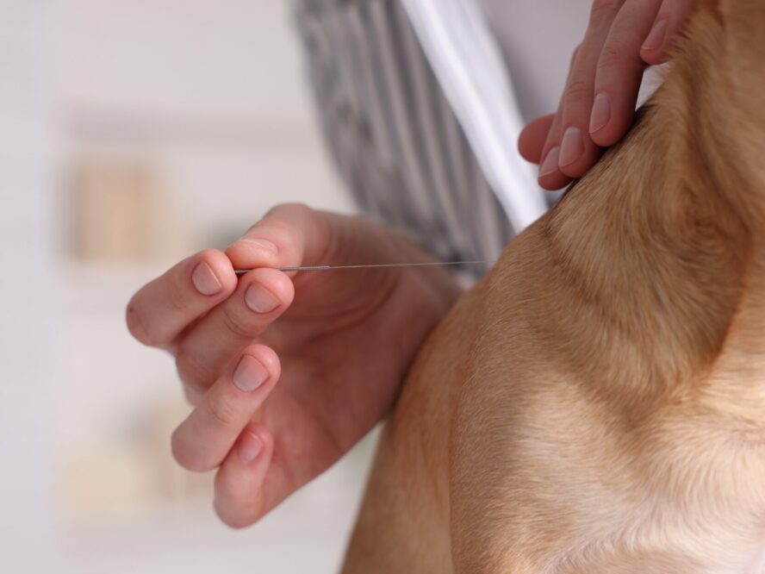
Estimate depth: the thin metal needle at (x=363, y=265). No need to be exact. 43 centimeters.
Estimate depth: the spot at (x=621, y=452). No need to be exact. 37 centimeters.
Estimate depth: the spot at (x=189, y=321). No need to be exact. 44 centimeters.
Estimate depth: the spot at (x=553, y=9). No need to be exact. 49 centimeters.
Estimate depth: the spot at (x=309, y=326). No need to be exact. 50 centimeters.
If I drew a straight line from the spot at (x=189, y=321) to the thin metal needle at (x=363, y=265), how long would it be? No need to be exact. 6 centimeters.
